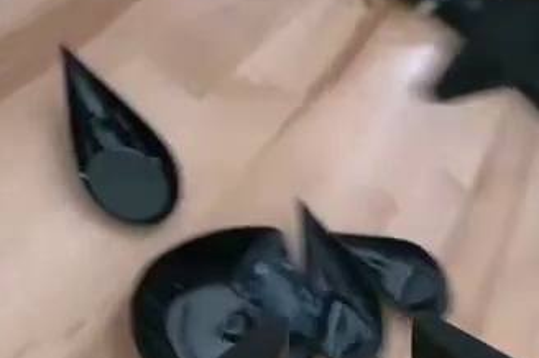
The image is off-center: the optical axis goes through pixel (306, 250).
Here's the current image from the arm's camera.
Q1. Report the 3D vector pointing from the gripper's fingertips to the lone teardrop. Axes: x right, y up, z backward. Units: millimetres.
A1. -106, 67, -156

